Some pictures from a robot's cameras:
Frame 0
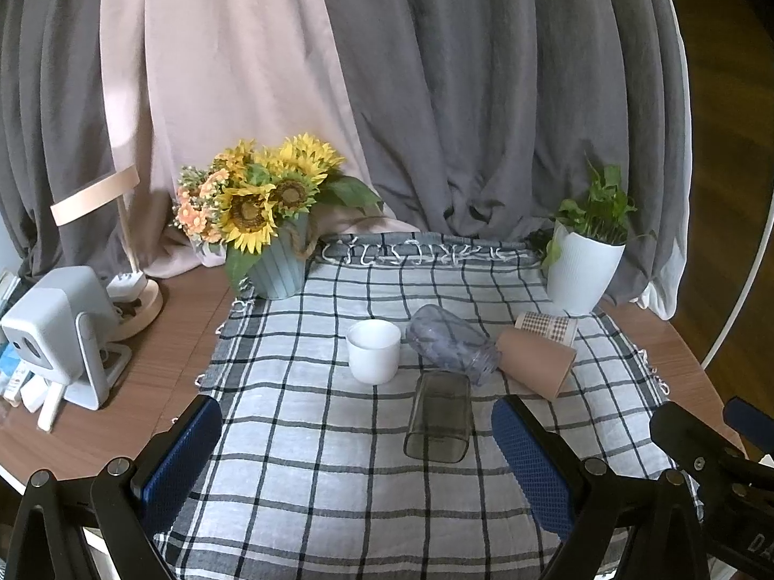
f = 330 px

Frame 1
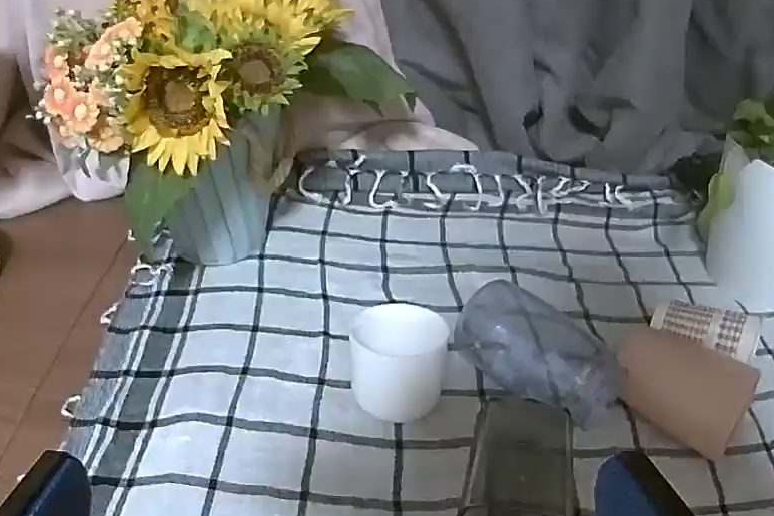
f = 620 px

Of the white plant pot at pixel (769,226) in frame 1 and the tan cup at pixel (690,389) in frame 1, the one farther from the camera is the white plant pot.
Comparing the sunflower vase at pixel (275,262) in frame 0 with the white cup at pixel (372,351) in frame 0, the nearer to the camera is the white cup.
